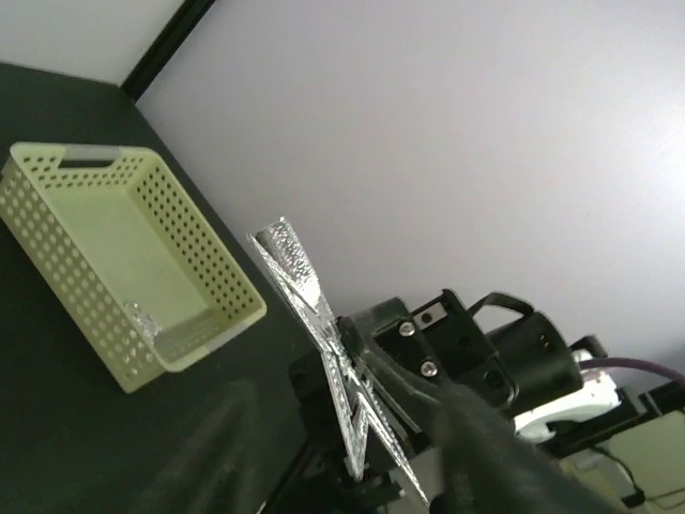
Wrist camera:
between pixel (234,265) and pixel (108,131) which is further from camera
pixel (108,131)

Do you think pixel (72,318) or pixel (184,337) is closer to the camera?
pixel (72,318)

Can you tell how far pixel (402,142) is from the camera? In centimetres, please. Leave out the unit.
72.3

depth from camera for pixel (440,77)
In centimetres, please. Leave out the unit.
68.3

